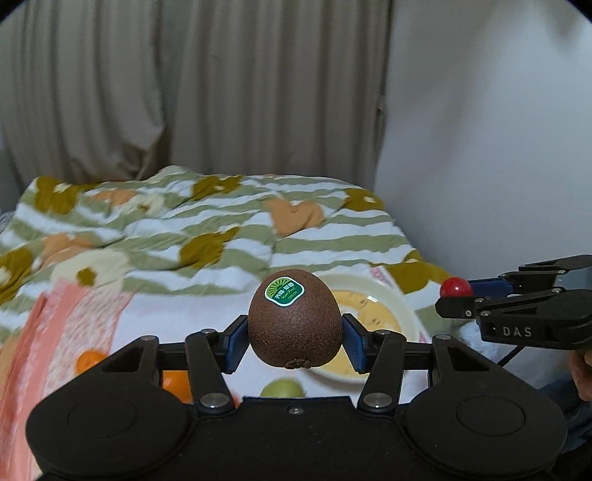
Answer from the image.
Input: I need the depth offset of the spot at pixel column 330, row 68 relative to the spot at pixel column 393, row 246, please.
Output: 10.2 in
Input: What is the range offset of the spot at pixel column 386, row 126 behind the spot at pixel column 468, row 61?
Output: 23.7 in
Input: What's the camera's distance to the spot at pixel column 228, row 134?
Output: 50.4 in
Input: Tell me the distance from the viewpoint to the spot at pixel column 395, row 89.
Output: 42.5 in
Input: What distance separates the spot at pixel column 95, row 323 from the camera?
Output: 13.6 in
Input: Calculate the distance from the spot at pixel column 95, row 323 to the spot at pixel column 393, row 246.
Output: 33.7 in
